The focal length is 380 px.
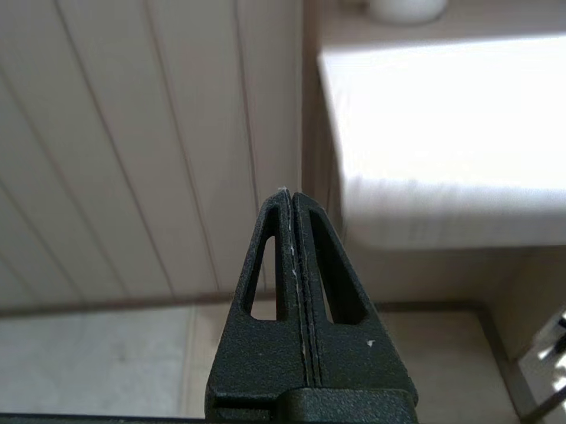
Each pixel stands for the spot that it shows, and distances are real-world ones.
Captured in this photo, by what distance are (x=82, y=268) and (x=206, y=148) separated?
545 millimetres

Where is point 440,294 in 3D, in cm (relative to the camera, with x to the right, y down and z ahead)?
(44.4, 23.4, 110.1)

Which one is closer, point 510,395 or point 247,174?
point 247,174

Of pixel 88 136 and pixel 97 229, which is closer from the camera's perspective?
pixel 88 136

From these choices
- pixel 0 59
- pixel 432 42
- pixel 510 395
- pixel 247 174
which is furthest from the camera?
pixel 510 395

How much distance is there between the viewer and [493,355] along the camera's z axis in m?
1.046

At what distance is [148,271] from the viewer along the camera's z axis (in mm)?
1026

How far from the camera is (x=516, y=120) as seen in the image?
0.299 meters

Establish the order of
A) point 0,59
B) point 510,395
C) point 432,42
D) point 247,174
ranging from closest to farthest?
1. point 432,42
2. point 0,59
3. point 247,174
4. point 510,395

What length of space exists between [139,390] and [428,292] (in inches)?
33.25

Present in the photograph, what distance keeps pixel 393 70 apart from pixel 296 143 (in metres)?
0.382

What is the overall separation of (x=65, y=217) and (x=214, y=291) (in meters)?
0.479

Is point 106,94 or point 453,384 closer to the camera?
point 106,94

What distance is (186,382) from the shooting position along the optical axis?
1.026 metres

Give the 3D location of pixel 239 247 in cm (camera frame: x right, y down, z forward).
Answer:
(-11.0, 9.2, 98.2)

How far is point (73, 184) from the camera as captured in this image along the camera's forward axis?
30.04 inches

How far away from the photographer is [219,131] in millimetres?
703

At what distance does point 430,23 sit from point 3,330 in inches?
55.37

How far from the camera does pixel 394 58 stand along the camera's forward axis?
0.381 metres

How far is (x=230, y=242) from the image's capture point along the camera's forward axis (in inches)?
38.01

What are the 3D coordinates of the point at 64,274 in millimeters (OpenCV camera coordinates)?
(-595, 170, 1006)

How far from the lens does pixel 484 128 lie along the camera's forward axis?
295mm

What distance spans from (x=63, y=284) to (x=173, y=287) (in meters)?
0.308
